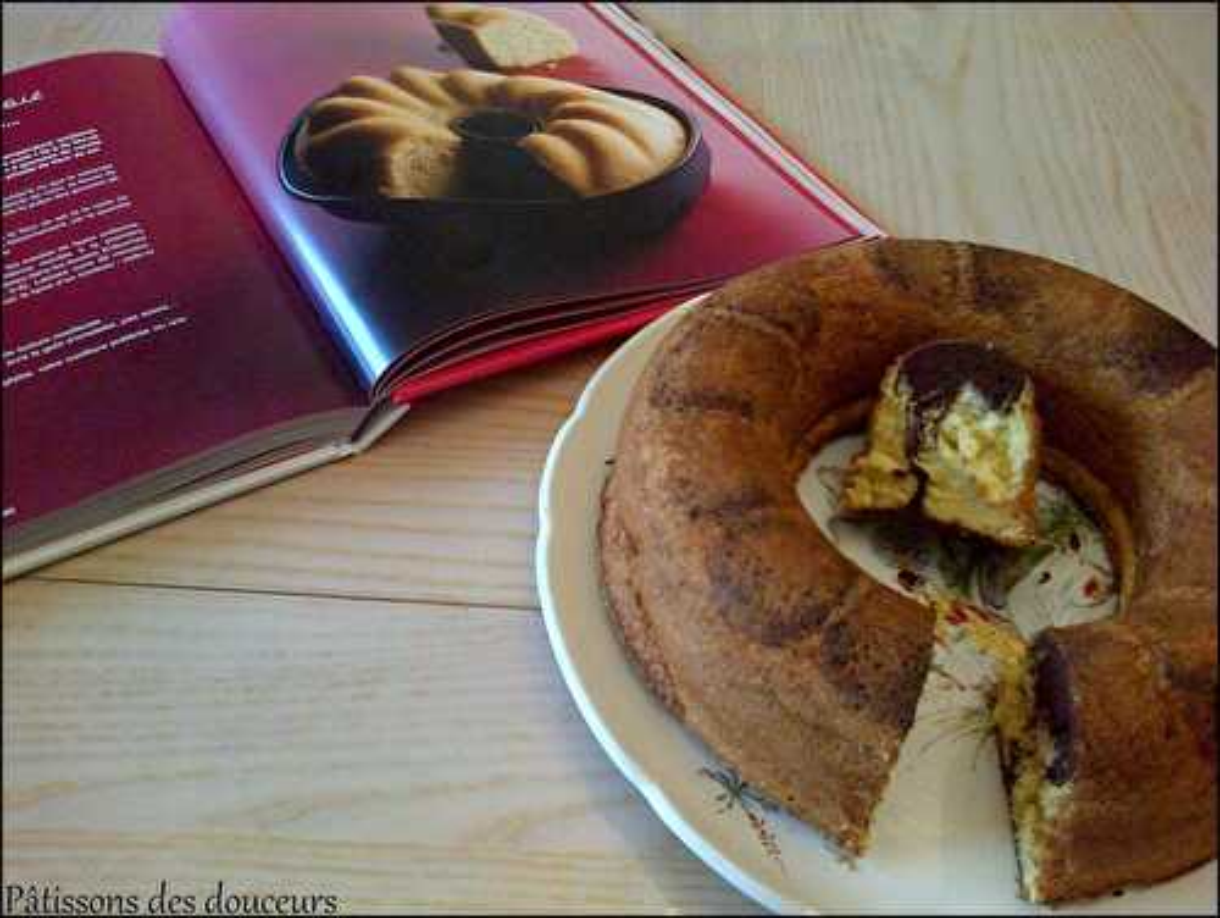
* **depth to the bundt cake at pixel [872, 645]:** 555 mm
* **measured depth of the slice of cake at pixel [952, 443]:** 632 mm
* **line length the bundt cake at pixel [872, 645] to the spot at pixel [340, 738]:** 181 mm
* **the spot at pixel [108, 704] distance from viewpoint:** 582 mm
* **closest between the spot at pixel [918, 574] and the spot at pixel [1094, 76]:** the spot at pixel [918, 574]
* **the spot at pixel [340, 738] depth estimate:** 583 mm
